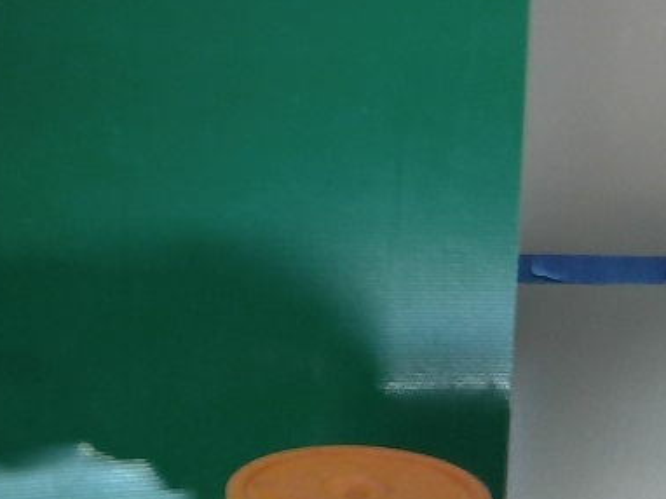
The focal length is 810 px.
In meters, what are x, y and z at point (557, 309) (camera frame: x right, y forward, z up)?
(0.079, 0.290, -0.021)

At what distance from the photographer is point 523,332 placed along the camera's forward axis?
0.942 ft

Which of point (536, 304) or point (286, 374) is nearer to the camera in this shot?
point (286, 374)

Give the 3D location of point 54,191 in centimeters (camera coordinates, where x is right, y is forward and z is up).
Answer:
(-6.0, 17.3, 1.3)

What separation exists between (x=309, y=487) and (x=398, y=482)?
0.057 ft

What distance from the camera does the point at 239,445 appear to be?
188 millimetres

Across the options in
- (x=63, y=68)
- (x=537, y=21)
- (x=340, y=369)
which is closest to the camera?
(x=63, y=68)

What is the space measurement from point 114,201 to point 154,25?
0.039 m

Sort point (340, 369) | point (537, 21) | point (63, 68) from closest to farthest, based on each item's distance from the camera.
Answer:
1. point (63, 68)
2. point (340, 369)
3. point (537, 21)

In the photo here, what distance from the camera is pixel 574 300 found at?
0.956 ft

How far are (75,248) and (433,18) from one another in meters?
0.097

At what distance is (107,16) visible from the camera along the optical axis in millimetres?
173

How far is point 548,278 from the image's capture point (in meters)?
0.288

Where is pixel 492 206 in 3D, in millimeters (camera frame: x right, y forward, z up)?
(38, 198, 10)

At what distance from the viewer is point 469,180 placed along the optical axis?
0.643 feet

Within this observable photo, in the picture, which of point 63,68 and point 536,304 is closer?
point 63,68

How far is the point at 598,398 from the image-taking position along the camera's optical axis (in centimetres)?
29.7

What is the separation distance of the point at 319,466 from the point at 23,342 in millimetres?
72

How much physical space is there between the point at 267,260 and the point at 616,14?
0.170m

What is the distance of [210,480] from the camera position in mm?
187

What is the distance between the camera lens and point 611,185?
0.954 feet

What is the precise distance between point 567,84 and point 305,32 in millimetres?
131
